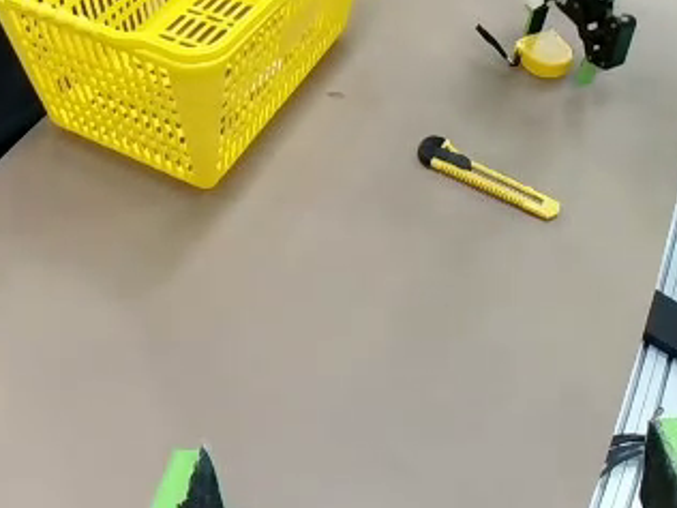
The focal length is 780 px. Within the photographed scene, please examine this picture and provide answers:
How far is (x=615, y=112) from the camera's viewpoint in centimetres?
78.3

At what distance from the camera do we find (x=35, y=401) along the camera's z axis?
0.554 m

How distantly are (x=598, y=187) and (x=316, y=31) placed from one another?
31.1cm

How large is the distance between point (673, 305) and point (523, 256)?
25.5cm

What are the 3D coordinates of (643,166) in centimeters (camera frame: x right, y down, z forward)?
(30.9, -8.7, 74.0)

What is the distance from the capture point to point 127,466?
1.741ft

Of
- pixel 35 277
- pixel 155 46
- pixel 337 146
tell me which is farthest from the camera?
pixel 337 146

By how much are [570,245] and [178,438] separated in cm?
37.5

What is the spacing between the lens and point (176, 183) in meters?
0.687

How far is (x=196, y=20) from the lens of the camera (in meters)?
0.821

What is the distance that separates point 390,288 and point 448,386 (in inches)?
3.89

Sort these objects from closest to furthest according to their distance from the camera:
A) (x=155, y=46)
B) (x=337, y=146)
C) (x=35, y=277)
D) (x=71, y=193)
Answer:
(x=155, y=46)
(x=35, y=277)
(x=71, y=193)
(x=337, y=146)

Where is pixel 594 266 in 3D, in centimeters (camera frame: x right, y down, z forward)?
(22.6, 1.3, 65.9)

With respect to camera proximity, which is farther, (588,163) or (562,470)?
(588,163)

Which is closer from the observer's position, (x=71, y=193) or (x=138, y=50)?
(x=138, y=50)

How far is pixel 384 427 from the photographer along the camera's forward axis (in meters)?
0.561

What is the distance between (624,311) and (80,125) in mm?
509

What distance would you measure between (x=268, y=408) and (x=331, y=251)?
152 millimetres

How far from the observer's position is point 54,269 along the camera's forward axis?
62.5 cm

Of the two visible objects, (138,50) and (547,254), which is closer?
(138,50)

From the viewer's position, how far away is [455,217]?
0.682 metres

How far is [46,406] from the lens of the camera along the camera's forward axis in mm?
553

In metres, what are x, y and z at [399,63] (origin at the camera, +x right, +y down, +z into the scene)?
(0.064, -0.203, 0.806)
